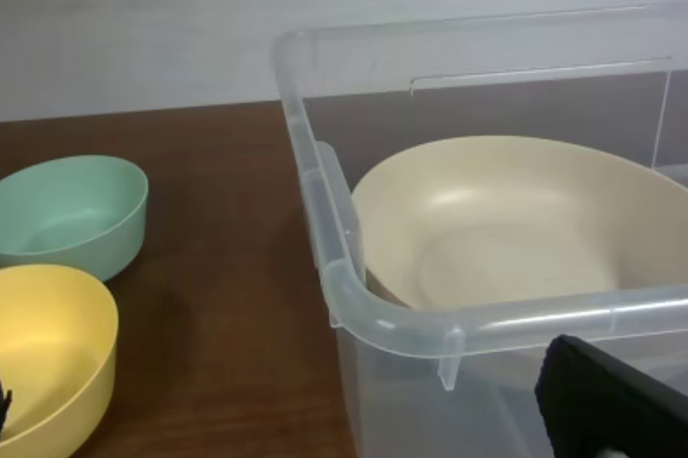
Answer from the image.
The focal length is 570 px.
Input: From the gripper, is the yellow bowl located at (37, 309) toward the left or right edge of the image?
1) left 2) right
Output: 1) left
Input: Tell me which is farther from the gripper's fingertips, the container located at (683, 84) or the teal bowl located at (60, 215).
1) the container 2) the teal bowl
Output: 1) the container
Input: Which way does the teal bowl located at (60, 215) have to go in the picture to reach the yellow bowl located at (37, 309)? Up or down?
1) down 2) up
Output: 1) down
